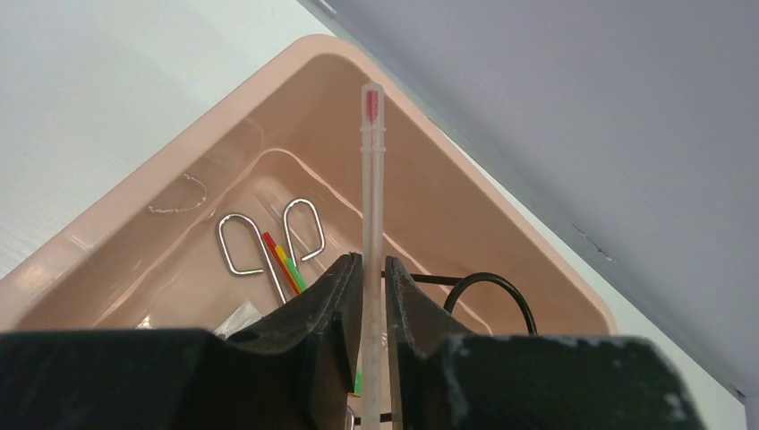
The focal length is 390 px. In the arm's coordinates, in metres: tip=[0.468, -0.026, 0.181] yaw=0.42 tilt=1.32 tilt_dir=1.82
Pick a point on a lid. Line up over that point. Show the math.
Lid: at (593, 94)
Going straight down, the gripper lands at: (254, 315)
Gap right in the image ~ 0.283 m
Gap up in the image ~ 0.232 m
Image right, in the arm's axes = (cos(yaw), sin(yaw)) = (cos(0.42), sin(0.42)) = (0.913, 0.408)
Image up, in the arm's axes = (-sin(yaw), cos(yaw)) = (-0.408, 0.913)
Move = gap right * image right + gap up * image up = 0.283 * (0.913, 0.408) + 0.232 * (-0.408, 0.913) = (0.164, 0.327) m
Target = tip + move = (0.468, -0.026) + (0.164, 0.327) = (0.632, 0.301) m
Length of the move = sqrt(0.164**2 + 0.327**2) = 0.366 m
Already lined up (within 0.02 m)? 0.366 >= 0.02, so no
